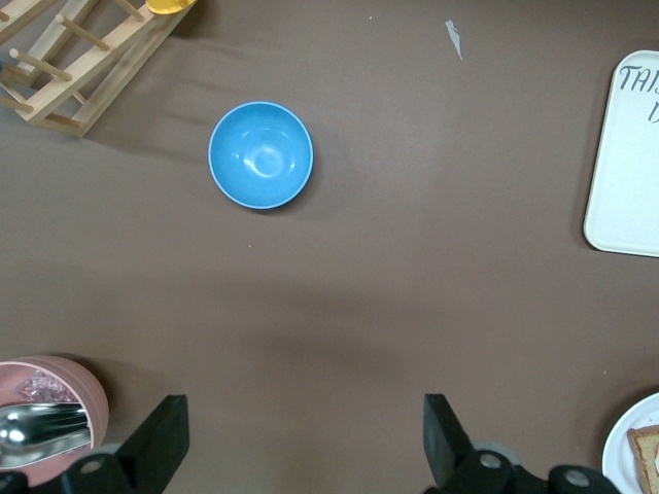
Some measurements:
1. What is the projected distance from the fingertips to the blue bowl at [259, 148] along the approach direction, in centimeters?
39.4 cm
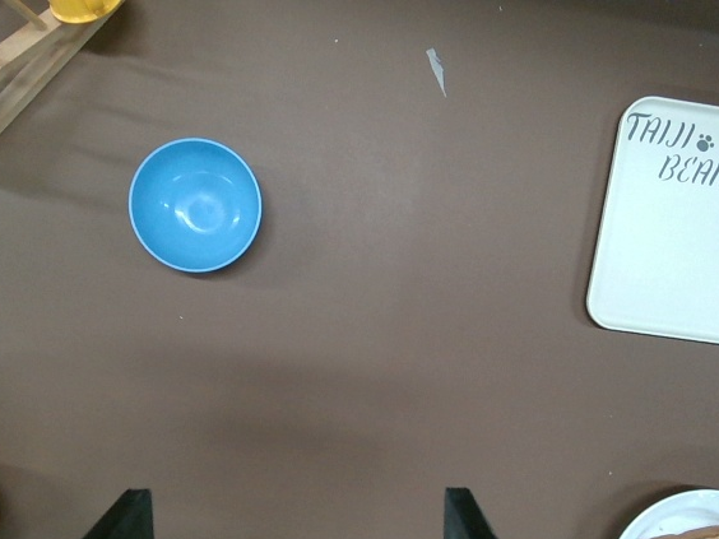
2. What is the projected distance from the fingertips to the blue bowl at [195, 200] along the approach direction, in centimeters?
38.7 cm
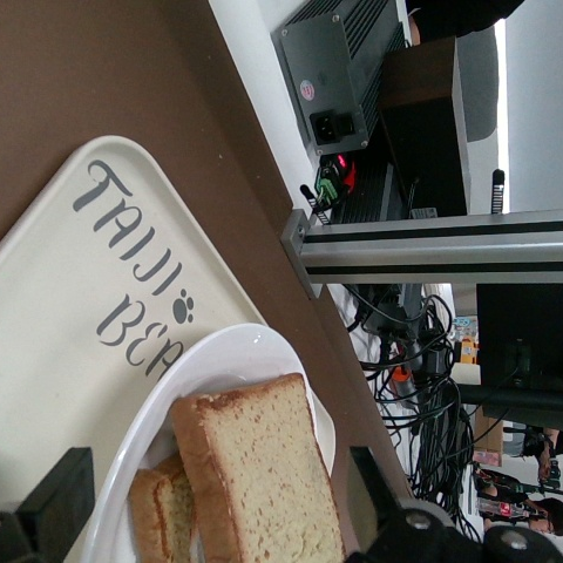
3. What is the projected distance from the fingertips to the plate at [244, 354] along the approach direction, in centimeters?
10.2 cm
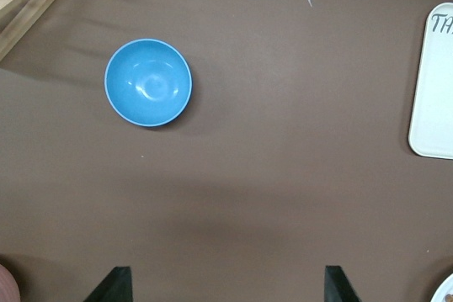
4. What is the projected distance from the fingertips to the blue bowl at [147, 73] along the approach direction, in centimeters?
38.7 cm
